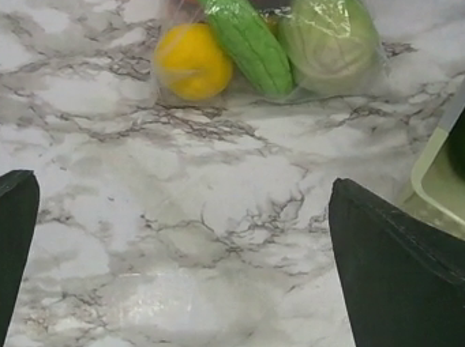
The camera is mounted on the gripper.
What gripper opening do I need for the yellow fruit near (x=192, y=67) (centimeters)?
~6.5 cm
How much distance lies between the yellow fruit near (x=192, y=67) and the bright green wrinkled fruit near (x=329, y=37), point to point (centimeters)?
~12.2 cm
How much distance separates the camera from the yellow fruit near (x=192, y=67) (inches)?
~18.9 in
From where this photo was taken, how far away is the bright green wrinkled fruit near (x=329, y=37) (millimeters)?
~463 mm
